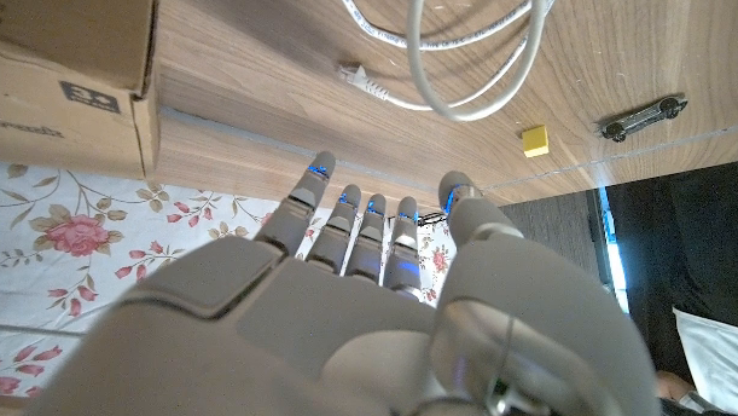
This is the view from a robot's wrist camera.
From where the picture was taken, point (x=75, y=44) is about 13.7 cm away.
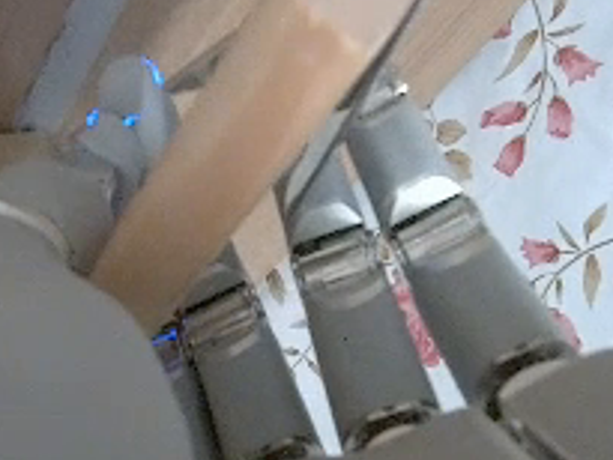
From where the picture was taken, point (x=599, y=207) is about 39.4 cm away.
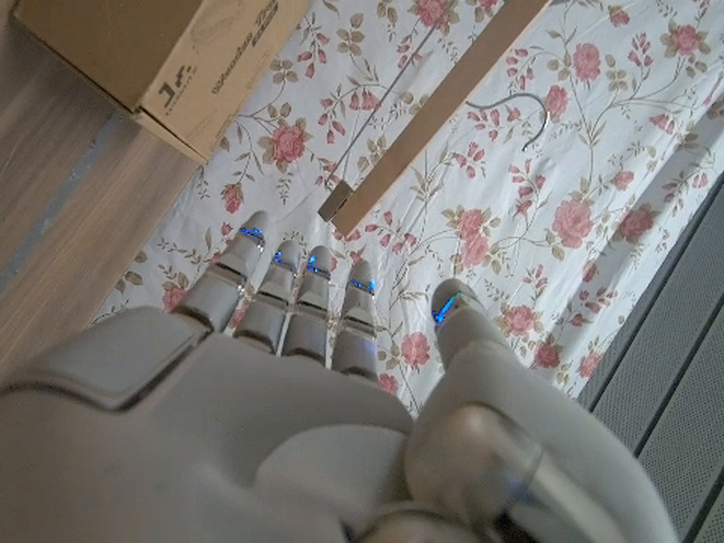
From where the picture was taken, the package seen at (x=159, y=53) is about 15.6 cm away.
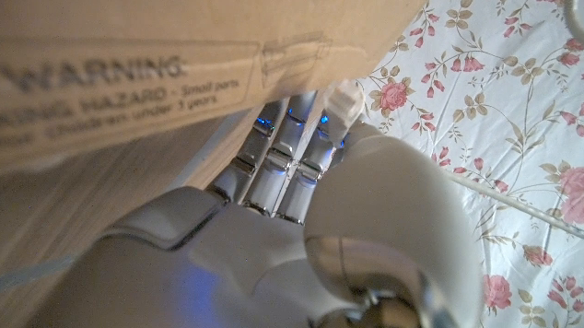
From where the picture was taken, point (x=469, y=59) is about 42.4 cm away.
